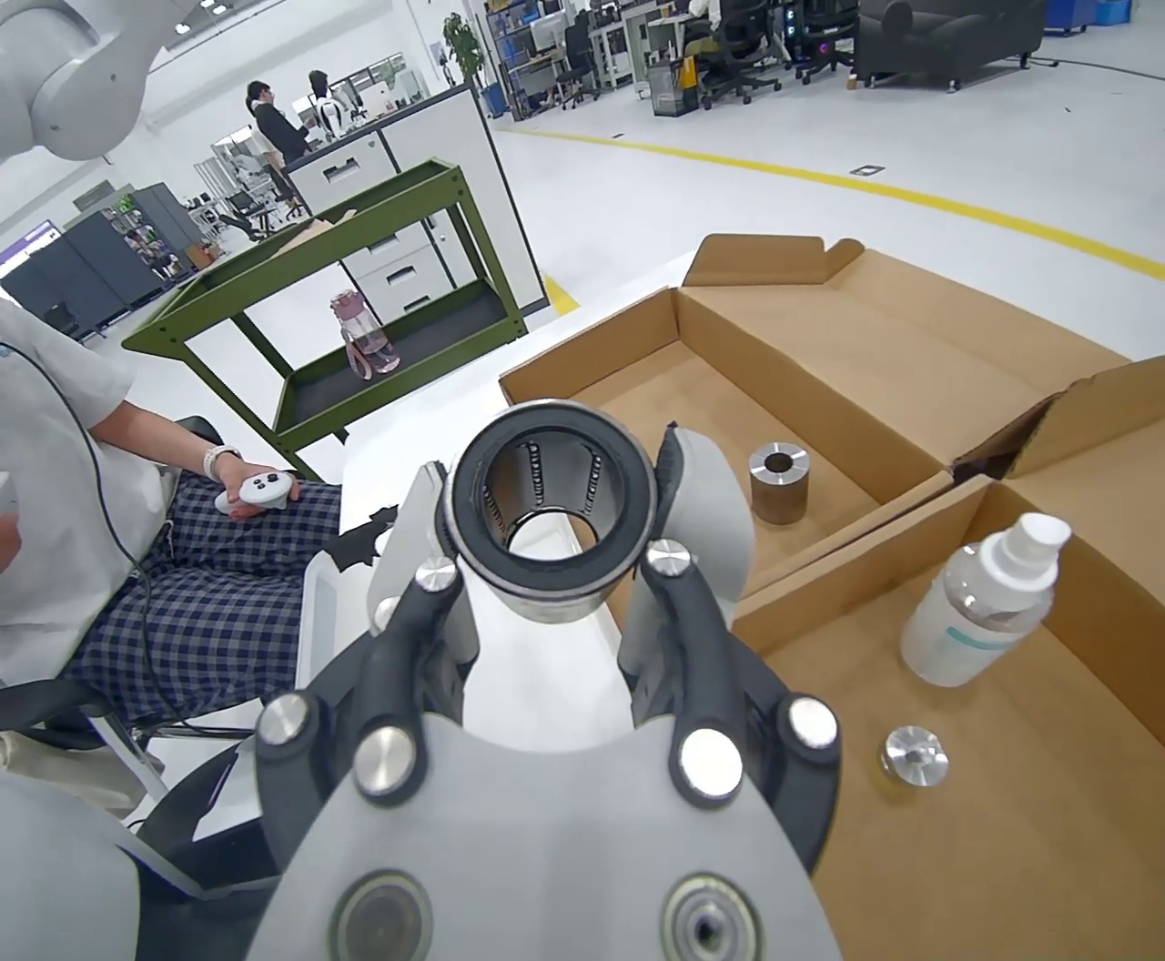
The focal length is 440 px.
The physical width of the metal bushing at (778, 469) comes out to 3.7 cm.
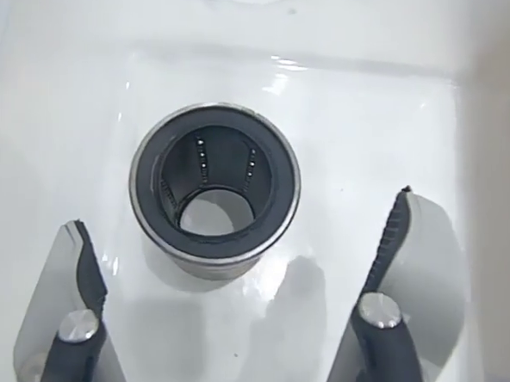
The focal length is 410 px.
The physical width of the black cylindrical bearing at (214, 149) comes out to 5.0 cm.
